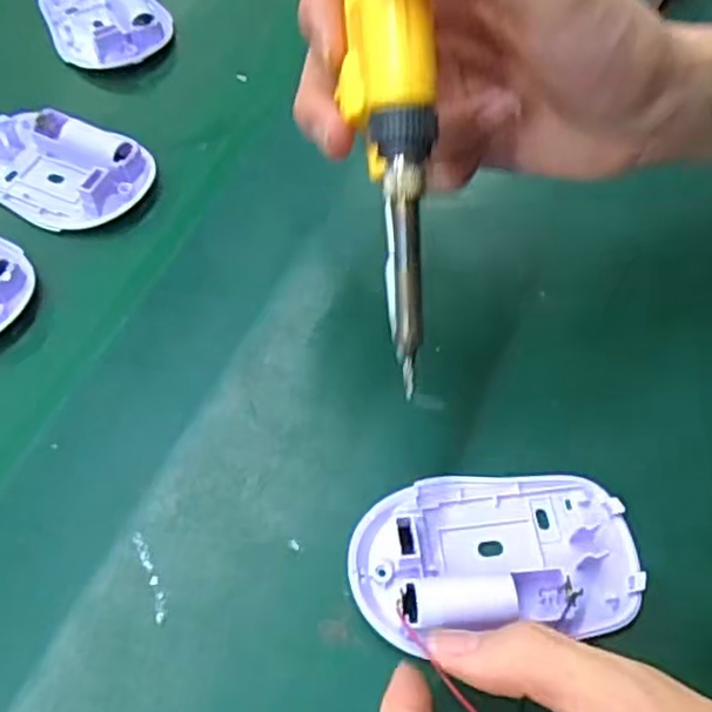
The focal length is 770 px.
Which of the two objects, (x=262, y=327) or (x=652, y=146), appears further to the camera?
(x=262, y=327)

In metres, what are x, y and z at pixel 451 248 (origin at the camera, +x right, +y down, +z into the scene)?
(0.041, -0.046, 0.334)

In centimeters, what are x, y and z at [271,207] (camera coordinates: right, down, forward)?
(-4.0, -7.0, 36.1)

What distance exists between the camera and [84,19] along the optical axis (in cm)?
42.2

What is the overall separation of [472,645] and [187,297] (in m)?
0.183

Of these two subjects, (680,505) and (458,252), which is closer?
(680,505)

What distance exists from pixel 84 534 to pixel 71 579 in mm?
16

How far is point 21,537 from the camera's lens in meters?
0.266

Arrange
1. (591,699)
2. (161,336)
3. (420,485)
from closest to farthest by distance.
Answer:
(591,699)
(420,485)
(161,336)

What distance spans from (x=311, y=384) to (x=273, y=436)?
26 mm

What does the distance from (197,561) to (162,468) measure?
0.038 metres

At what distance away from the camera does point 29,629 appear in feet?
0.825

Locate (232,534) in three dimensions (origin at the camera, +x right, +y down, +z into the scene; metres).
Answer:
(-0.044, 0.063, 0.273)

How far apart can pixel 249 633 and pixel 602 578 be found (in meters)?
0.120

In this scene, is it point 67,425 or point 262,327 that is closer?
point 67,425

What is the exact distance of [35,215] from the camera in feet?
1.153

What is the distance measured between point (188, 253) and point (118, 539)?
0.133 metres

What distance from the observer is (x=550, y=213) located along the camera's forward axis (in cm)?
34.6

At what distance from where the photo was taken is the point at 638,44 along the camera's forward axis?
227mm

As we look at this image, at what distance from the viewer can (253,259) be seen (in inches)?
13.53

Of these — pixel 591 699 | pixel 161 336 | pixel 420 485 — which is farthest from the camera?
pixel 161 336

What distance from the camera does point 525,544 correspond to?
0.890 ft

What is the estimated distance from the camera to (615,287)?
0.339 m
